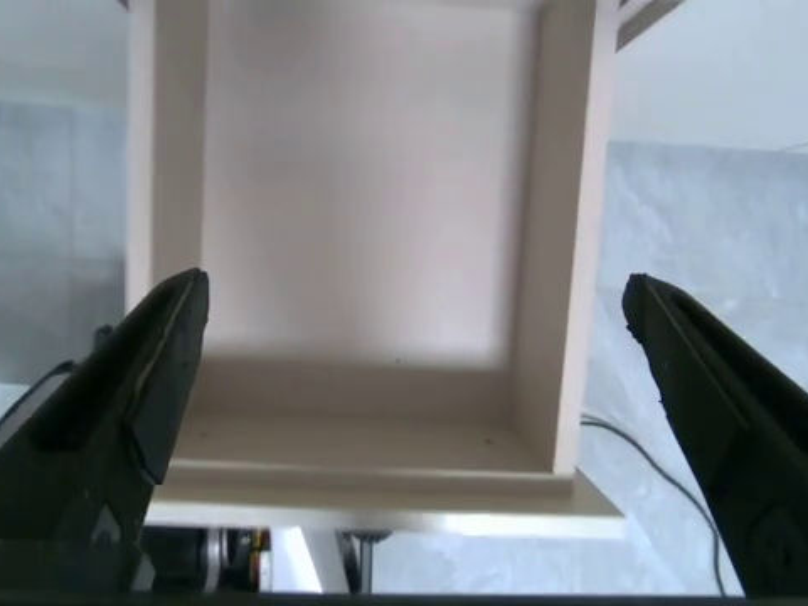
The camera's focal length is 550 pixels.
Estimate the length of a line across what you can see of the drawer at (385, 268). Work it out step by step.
Actual size ≈ 36.2 cm
Opposite edges: (128, 268), (595, 268)
Size in the image = 595 − 128 = 467 px
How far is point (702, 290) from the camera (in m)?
0.94
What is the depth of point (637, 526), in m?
0.99
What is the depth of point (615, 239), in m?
0.91
